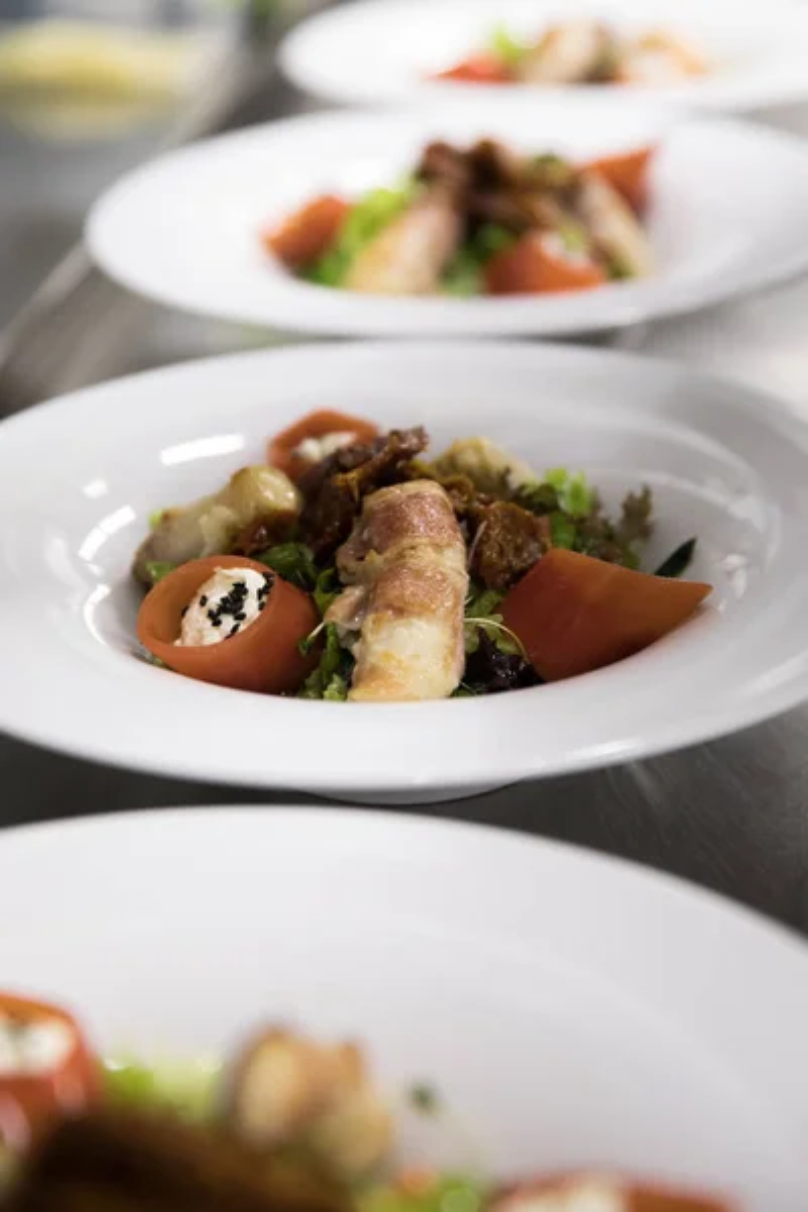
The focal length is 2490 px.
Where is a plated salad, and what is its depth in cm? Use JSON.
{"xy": [400, 570], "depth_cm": 74.4}
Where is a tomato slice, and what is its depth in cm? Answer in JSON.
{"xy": [592, 613], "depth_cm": 74.6}
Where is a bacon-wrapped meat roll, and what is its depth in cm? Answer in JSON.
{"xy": [405, 594], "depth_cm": 73.6}
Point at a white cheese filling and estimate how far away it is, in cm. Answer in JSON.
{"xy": [223, 607], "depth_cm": 75.2}
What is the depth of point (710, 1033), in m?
0.561
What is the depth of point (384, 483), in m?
0.801
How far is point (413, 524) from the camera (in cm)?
76.3
